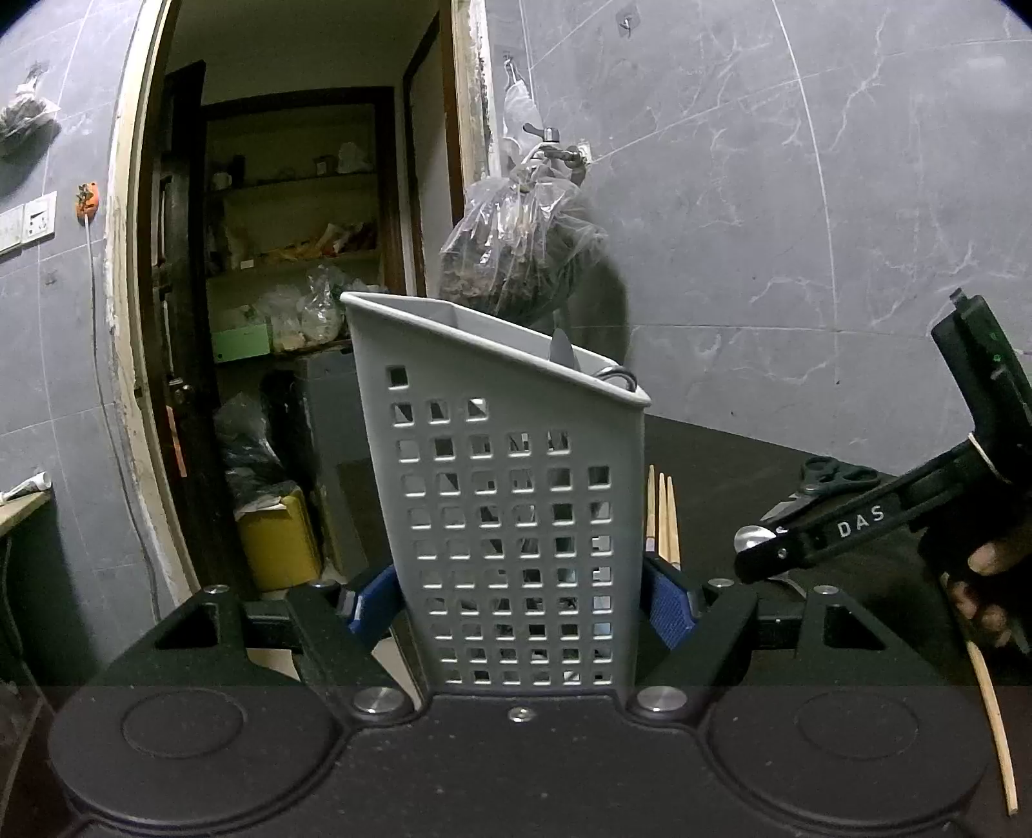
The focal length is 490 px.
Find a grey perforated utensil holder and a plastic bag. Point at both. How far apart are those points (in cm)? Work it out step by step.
Grey perforated utensil holder: pixel (507, 457), depth ≈ 10.9 cm
Plastic bag: pixel (524, 240), depth ≈ 61.0 cm
Difference in the image plane ≈ 28.1 cm
Depth difference = 61.0 - 10.9 = 50.1 cm
Total distance = √(difference in the image plane² + depth difference²) = √(28.1² + 50.1²) = 57.4 cm
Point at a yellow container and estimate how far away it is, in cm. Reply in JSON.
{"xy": [277, 536], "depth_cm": 156.7}
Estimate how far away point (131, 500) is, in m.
0.663
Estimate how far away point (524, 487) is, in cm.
11.2
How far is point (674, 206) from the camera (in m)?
0.606
